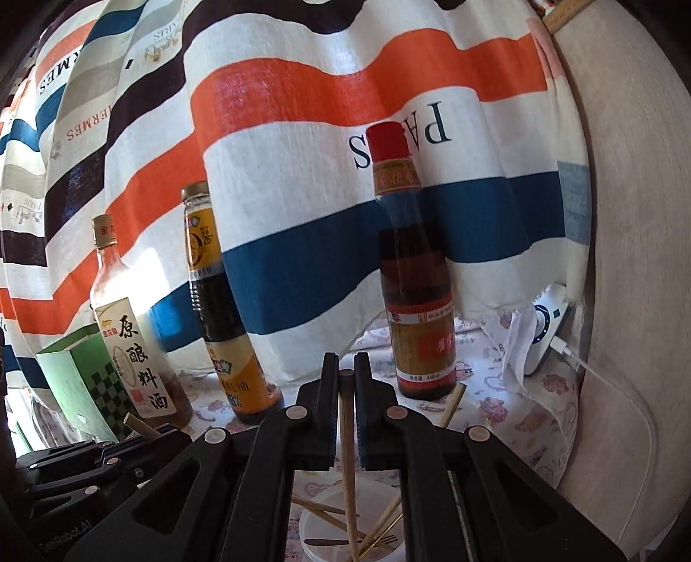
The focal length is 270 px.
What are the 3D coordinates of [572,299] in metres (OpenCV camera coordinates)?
(0.198, 0.007, 0.168)

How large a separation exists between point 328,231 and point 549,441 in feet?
1.087

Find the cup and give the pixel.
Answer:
(311, 531)

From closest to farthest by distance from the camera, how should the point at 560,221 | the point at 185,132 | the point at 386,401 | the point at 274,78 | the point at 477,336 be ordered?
the point at 386,401
the point at 274,78
the point at 560,221
the point at 185,132
the point at 477,336

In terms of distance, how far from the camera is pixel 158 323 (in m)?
0.257

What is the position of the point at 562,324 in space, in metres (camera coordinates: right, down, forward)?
(0.208, 0.032, 0.190)

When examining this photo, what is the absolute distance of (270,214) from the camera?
0.161 meters

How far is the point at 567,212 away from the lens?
15.5cm

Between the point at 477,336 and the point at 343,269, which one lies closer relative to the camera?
the point at 343,269

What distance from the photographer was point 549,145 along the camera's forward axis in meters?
0.150

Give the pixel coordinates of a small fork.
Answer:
[371, 540]

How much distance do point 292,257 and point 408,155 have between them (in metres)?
0.130

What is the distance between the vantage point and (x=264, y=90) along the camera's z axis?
0.466ft

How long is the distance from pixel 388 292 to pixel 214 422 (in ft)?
0.774

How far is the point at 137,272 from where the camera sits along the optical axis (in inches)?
9.03

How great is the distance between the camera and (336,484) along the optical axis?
207 mm

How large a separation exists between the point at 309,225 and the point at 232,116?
9.7cm

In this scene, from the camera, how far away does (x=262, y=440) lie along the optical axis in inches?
2.56

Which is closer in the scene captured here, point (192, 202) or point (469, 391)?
point (192, 202)
